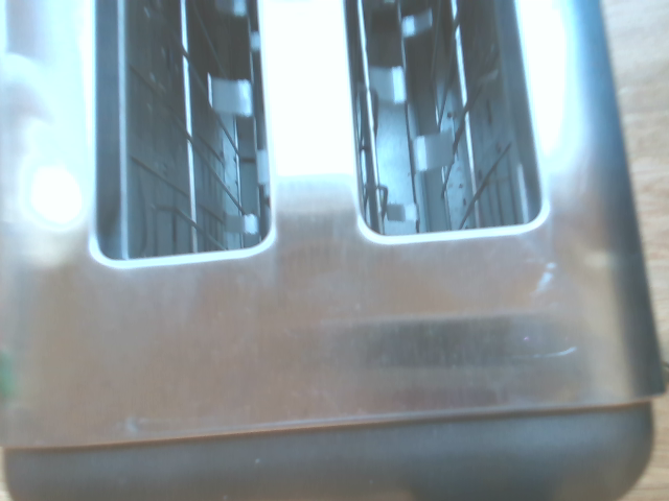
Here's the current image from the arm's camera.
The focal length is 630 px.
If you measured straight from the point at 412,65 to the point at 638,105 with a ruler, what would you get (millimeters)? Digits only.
144

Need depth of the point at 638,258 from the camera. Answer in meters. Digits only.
0.132

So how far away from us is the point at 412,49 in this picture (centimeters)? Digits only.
22.5

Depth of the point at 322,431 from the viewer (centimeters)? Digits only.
12.6

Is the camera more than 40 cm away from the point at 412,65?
no

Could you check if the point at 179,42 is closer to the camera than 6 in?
no

